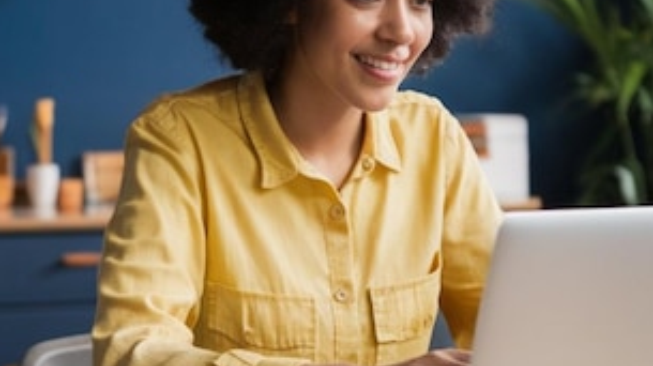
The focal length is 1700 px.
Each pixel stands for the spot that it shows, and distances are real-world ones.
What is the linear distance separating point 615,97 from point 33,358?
302cm

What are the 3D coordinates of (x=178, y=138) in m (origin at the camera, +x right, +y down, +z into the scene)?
(-0.18, -0.05, 2.03)

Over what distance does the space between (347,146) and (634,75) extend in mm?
2455

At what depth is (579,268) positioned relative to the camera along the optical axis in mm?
1452

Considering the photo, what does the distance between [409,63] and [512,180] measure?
2.77 m

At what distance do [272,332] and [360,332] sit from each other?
11cm

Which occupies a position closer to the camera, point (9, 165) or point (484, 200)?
point (484, 200)

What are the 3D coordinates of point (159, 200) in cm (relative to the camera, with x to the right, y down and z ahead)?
(-19, 2, 197)

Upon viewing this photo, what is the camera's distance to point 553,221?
56.0 inches

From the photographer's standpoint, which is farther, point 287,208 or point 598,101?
point 598,101

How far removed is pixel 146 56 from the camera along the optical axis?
4.82 m

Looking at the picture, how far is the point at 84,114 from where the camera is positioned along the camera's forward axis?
4761mm

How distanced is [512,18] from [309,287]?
10.8ft

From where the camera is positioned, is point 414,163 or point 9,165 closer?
point 414,163

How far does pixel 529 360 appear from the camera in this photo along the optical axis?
1449 millimetres

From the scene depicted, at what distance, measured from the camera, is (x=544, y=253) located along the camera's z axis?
1.42 metres

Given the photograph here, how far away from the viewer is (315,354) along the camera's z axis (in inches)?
79.1

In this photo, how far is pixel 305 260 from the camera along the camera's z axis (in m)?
2.03

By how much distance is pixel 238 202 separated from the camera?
79.8 inches

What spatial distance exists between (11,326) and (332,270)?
2.24 meters

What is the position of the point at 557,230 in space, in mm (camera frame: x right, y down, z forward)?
(194, 39, 1422)
